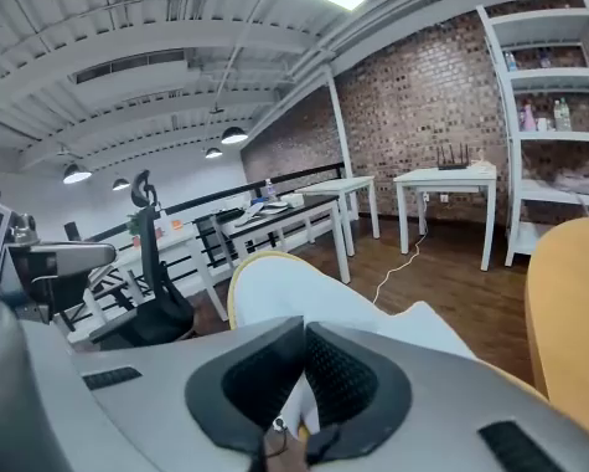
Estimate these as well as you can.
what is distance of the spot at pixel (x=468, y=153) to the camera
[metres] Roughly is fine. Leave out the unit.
1.4
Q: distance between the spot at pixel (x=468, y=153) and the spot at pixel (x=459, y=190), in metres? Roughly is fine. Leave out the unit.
0.8
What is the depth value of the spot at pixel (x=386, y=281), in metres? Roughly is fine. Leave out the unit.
1.4
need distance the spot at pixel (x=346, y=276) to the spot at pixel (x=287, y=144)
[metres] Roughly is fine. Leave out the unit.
3.6
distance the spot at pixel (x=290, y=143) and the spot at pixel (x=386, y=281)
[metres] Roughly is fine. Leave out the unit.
3.6
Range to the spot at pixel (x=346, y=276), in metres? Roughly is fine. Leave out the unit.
1.5
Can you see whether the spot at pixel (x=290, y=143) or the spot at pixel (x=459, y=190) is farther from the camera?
spot at pixel (x=290, y=143)
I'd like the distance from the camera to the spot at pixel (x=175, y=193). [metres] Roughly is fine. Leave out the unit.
5.5
